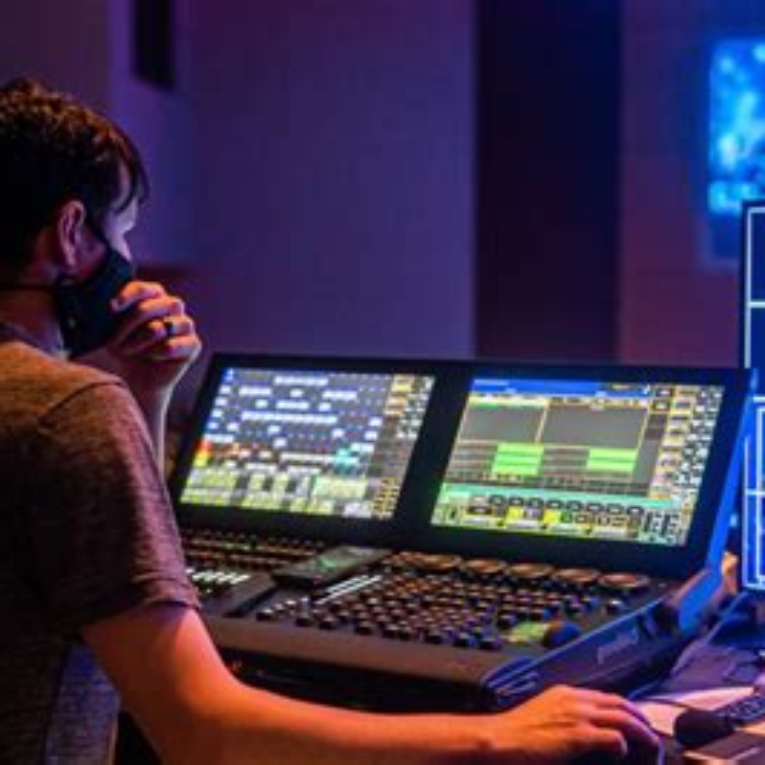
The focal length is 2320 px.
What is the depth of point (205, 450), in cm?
323.6
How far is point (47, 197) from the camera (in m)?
2.456
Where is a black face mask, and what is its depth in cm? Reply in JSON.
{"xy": [93, 303], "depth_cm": 256.8}
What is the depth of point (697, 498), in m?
2.824
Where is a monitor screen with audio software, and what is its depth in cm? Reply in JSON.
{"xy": [579, 458], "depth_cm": 293.1}
